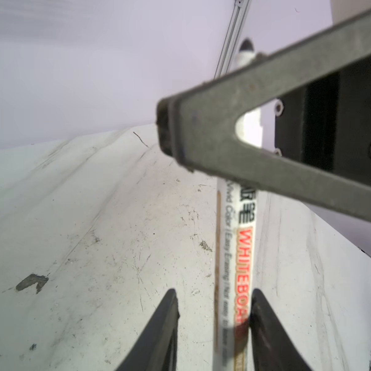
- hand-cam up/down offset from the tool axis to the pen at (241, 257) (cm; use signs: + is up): 3.7
